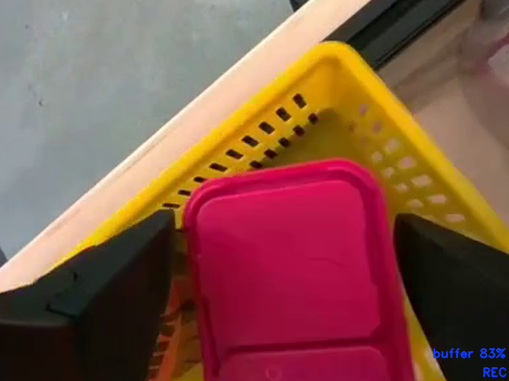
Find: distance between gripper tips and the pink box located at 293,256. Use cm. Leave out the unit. 2.2
